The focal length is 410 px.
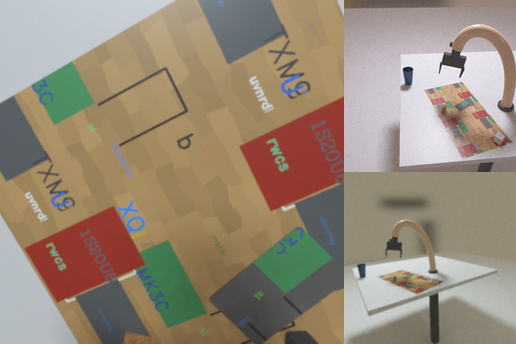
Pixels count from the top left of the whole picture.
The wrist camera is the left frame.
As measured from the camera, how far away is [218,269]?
1.014 ft

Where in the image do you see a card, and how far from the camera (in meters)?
(279,287), 0.311 meters

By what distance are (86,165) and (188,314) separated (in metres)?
0.138

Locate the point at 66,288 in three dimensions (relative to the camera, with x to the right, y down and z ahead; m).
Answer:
(-0.083, 0.092, 0.316)

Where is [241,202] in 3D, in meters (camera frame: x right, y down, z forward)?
(0.048, 0.021, 0.296)

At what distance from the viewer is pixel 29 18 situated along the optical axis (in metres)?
0.268

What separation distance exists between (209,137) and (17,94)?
0.137 metres

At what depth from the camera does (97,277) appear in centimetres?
31.3

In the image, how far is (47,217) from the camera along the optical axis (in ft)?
0.990

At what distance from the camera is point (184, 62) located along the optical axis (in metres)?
0.274

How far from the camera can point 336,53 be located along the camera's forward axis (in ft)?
0.891

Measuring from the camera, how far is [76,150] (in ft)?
0.948

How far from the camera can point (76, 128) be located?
0.935ft
